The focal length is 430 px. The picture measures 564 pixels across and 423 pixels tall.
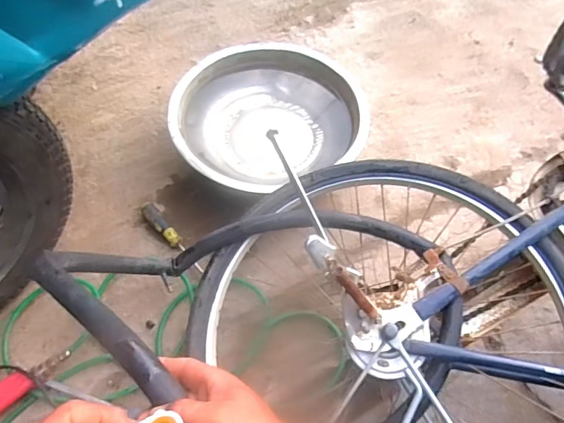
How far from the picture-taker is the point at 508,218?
619 millimetres

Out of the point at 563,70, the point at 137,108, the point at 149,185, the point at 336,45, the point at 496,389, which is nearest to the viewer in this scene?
the point at 563,70

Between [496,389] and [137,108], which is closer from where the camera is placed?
[496,389]

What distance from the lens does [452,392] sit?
66.7 cm

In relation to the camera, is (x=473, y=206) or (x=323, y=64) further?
(x=323, y=64)

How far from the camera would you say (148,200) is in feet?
2.689

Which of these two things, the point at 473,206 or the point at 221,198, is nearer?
the point at 473,206

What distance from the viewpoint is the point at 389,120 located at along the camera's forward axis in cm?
97.2

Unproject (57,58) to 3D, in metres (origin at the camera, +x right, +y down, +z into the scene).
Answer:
(-0.255, -0.174, 0.485)

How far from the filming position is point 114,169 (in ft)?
2.795

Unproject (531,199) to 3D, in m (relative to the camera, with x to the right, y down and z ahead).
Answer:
(0.412, -0.020, 0.704)

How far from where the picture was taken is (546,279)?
59.5 cm

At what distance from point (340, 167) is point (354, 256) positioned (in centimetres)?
18.1

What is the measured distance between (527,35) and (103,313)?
126.7cm

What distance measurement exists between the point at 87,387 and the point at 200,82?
59.0 centimetres

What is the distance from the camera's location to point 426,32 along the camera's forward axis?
115.2cm

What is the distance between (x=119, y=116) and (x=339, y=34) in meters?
0.597

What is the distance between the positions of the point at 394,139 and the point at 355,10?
0.468 meters

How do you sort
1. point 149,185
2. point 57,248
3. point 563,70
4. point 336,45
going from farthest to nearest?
1. point 336,45
2. point 149,185
3. point 57,248
4. point 563,70

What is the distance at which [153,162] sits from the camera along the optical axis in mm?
866

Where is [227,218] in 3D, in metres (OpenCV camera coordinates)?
(-0.104, 0.013, 0.819)

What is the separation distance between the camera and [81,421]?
256 millimetres

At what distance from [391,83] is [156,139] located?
1.854ft
